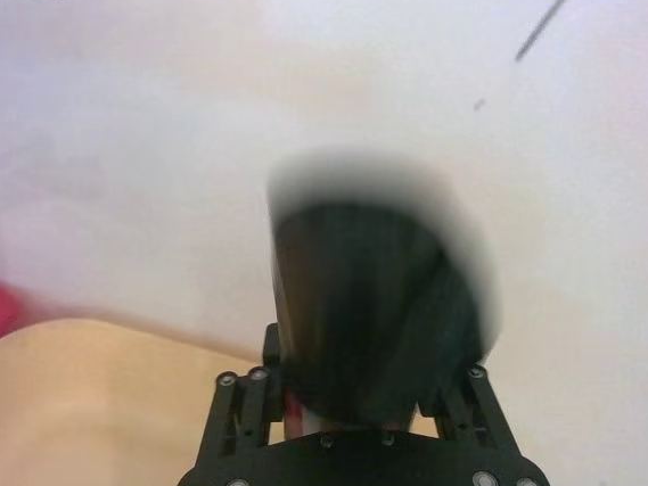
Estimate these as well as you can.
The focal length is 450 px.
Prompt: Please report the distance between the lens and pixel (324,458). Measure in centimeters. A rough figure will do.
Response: 11 cm.

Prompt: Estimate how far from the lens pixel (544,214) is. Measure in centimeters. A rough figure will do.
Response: 21 cm.

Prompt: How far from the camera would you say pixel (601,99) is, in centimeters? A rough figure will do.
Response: 18 cm.

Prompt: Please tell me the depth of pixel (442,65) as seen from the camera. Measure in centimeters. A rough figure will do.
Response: 19 cm.

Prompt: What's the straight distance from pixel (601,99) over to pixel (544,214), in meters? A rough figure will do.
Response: 0.06 m.

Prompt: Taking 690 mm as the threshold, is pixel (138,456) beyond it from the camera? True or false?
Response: False.

